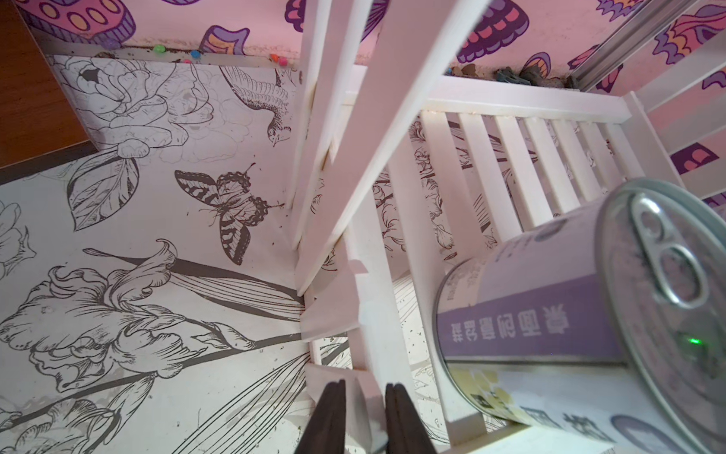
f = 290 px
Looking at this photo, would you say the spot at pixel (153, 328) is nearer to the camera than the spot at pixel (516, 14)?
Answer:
Yes.
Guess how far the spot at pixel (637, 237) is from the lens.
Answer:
That's 74 mm.
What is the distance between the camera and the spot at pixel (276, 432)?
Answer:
I'd say 214 mm.
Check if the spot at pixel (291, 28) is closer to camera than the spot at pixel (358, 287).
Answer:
No.
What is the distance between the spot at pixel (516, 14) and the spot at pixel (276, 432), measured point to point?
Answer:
approx 522 mm
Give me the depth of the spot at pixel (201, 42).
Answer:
312 mm from the camera.
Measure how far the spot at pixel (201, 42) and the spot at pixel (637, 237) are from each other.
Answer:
I get 386 mm.
